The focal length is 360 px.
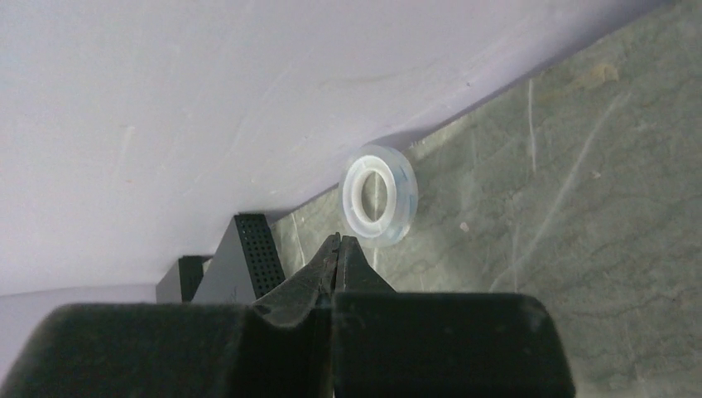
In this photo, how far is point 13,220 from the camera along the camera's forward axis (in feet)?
0.704

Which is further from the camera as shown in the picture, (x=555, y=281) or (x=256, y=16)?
(x=555, y=281)

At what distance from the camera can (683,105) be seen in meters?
0.091

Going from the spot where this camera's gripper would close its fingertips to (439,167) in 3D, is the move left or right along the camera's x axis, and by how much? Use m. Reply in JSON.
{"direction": "right", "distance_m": 0.040}

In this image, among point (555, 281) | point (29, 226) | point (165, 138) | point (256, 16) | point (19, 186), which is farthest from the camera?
point (29, 226)

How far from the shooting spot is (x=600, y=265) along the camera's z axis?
10.5 centimetres

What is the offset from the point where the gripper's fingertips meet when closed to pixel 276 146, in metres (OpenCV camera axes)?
(-0.032, -0.043, 0.021)

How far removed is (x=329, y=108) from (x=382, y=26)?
47 millimetres

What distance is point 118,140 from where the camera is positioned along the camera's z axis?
140 millimetres

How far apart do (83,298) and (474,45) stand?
706mm

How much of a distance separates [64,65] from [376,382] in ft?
0.385

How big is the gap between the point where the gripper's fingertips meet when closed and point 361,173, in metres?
0.047

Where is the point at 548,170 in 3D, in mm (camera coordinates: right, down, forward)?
(62, -9, 117)

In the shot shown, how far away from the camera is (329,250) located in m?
0.118

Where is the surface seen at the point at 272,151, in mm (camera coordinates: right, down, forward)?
(-41, -22, 175)

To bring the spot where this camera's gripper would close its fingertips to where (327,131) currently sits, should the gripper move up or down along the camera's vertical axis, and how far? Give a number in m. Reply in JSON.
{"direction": "up", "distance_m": 0.048}

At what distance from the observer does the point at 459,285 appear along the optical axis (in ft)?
0.471

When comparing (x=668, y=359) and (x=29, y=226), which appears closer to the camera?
(x=668, y=359)

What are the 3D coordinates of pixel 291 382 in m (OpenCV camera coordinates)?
(-0.010, 0.027, 0.053)

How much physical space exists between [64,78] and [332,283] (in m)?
0.095

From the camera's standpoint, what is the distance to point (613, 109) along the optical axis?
0.336 feet

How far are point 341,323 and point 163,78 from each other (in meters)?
0.108

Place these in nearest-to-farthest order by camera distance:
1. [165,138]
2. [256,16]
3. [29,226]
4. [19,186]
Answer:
[256,16] → [165,138] → [19,186] → [29,226]

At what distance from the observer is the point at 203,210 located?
25.2cm

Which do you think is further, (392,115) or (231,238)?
(231,238)

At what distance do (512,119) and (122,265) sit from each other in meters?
0.464

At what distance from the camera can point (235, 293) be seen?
26.5 cm
